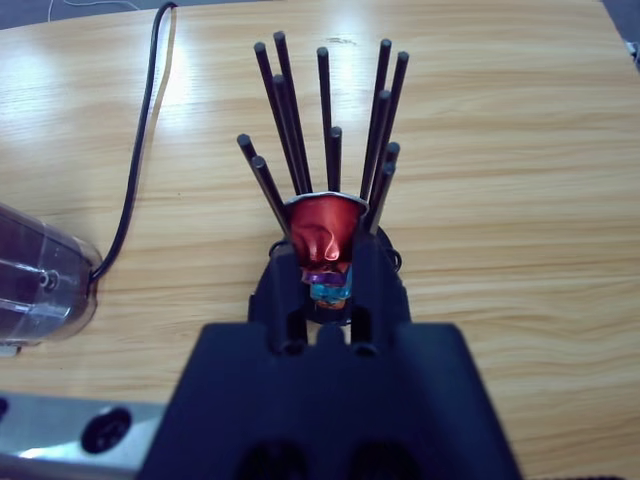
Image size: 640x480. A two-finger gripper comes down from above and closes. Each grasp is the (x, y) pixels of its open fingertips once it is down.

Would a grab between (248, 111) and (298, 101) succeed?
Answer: Yes

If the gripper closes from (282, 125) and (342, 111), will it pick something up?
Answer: No

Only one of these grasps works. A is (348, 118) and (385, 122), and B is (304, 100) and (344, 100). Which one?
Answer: B

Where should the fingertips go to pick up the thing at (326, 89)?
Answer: [[301, 113], [348, 108]]

